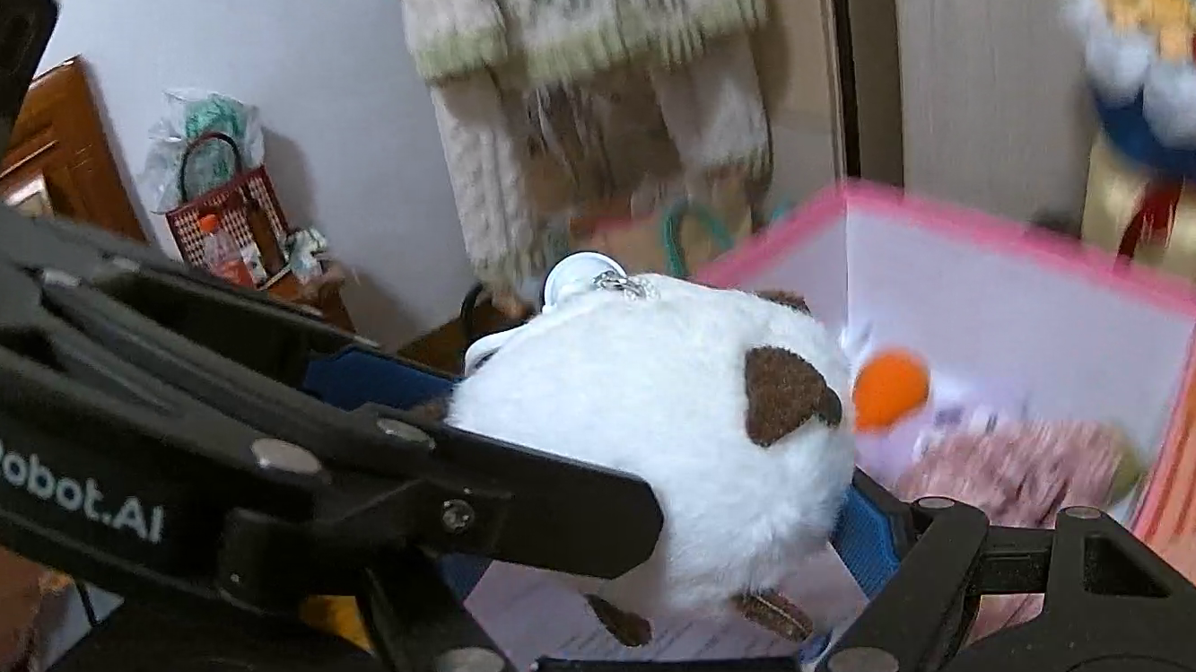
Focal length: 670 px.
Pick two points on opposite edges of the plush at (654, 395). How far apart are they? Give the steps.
Real size ≈ 6.5 cm
Endpoints: (579, 295), (790, 576)
Size in pixels = sqrt((790 - 579)^2 + (576 - 295)^2) = 351 px
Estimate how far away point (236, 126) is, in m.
1.032
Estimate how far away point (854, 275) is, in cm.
37.6
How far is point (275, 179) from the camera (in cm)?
119.8
